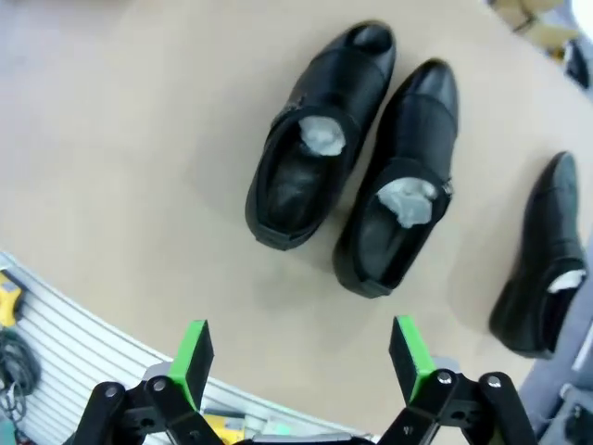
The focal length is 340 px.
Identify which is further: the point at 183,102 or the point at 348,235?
the point at 183,102

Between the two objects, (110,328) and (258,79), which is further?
(110,328)

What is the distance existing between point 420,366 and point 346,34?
33.7cm

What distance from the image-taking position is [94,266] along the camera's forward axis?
0.353 metres

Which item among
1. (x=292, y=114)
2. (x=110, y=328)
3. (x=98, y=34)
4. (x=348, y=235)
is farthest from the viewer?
(x=110, y=328)

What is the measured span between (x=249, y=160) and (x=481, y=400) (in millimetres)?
317

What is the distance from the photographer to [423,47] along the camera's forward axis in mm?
349

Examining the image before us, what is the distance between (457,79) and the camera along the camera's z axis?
13.89 inches

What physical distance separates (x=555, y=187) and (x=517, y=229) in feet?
0.250

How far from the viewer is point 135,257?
13.95 inches

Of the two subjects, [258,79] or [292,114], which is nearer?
[292,114]

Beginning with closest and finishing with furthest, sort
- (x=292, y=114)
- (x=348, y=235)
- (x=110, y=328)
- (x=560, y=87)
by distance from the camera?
1. (x=292, y=114)
2. (x=348, y=235)
3. (x=560, y=87)
4. (x=110, y=328)

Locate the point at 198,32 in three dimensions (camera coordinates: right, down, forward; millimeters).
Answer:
(-115, -231, 339)

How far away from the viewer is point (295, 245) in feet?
0.932

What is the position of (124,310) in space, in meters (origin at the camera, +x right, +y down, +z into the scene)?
(-0.205, 0.097, 0.358)

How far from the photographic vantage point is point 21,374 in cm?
47.2

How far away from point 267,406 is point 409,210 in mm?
404

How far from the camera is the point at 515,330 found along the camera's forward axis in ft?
1.063

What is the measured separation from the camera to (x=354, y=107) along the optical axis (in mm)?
284

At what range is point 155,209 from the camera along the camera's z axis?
0.351 metres

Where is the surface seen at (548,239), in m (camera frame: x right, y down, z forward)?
(0.296, 0.012, 0.319)

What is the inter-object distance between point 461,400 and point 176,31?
1.407ft

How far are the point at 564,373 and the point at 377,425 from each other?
1.711 meters
